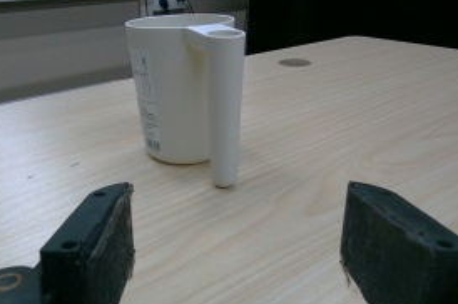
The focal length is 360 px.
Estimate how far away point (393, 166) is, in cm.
26.1
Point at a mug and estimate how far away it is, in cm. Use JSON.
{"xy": [181, 89], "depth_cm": 23.6}
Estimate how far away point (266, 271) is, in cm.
17.7
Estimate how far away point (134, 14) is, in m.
1.525
